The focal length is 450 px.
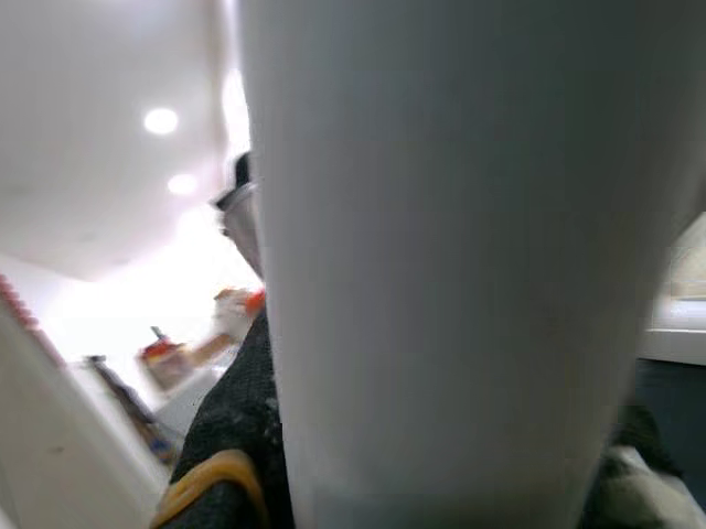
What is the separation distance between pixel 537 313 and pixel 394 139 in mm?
23

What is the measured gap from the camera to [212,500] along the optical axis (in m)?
0.063

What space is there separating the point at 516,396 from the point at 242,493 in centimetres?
4.0

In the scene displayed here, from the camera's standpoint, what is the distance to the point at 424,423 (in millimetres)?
50

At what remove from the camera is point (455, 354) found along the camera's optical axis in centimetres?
4.7

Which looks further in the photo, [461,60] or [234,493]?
[234,493]

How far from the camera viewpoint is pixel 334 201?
0.046 meters

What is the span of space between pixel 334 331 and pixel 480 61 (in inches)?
1.20

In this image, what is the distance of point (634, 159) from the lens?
4.2 cm

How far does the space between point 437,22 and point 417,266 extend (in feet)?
0.073

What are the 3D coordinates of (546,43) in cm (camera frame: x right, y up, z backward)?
(1.7, 1.9, -4.0)

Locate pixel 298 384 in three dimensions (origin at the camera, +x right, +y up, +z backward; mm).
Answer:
(-7, -16, -56)

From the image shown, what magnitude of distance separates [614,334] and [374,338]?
0.026 meters

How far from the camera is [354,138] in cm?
4.4

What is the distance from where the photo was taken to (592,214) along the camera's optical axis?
4.3 centimetres

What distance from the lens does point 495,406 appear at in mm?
48

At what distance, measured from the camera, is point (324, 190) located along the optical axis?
0.046 meters

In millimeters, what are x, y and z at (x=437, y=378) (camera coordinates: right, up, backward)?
(9, -13, -48)
